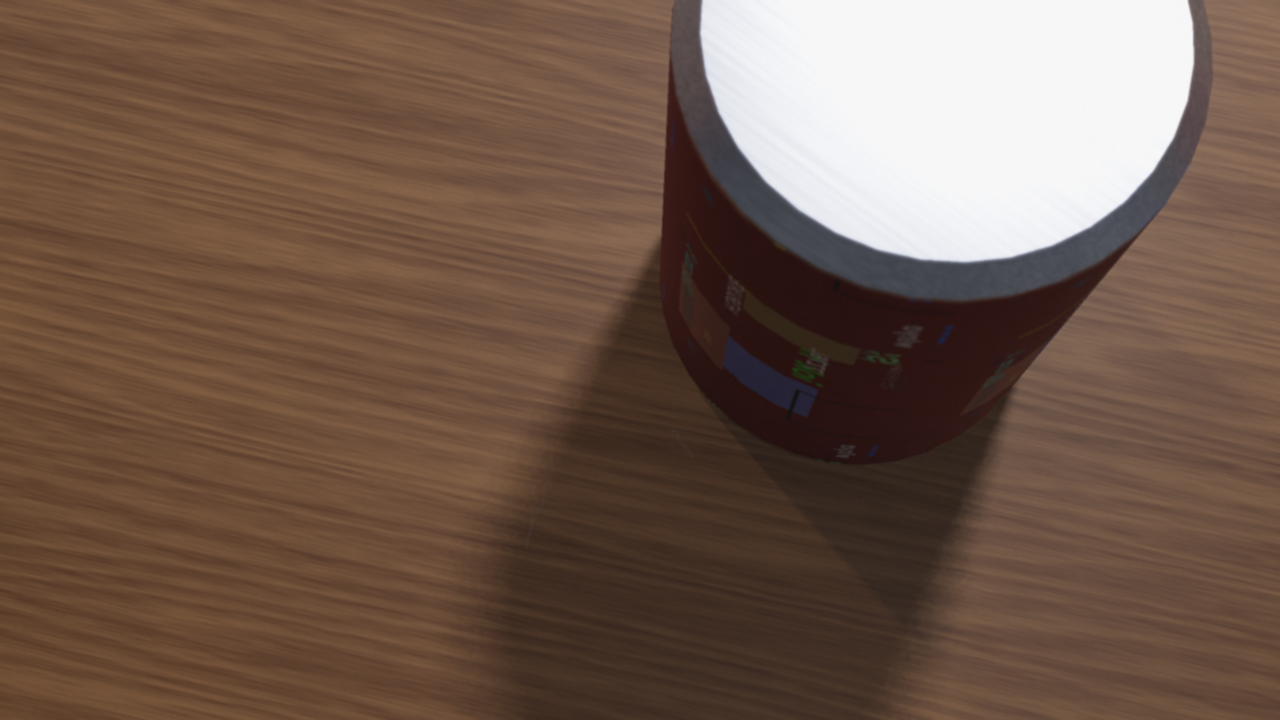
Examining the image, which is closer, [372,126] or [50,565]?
[50,565]

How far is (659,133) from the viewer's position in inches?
13.45

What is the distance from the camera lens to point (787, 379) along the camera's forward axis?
0.901 ft

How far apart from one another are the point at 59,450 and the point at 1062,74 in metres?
0.202

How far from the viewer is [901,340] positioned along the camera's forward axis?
23.9 cm

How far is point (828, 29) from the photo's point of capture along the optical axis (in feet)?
0.744

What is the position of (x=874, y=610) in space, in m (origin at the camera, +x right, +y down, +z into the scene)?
(0.044, 0.047, 0.316)

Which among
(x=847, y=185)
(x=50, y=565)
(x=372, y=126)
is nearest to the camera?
(x=847, y=185)

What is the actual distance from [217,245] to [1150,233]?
0.185 meters

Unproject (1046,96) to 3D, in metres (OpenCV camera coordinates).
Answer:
(0.054, -0.035, 0.224)

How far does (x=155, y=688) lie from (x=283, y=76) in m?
0.124

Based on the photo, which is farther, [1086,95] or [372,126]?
[372,126]

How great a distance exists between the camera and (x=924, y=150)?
0.729ft

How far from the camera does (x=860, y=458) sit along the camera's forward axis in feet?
1.027

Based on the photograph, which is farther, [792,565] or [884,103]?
[792,565]

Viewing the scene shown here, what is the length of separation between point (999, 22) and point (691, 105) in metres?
0.043

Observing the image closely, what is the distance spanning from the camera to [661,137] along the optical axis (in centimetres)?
34.1

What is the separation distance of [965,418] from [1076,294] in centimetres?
6.6

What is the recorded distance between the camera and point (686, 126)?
0.228m

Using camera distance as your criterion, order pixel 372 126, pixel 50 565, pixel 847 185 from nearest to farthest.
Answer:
pixel 847 185 → pixel 50 565 → pixel 372 126

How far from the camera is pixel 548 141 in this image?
1.119ft

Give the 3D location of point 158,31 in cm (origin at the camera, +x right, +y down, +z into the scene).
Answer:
(-9.9, -6.7, 34.7)

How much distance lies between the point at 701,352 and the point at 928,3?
9.1 cm
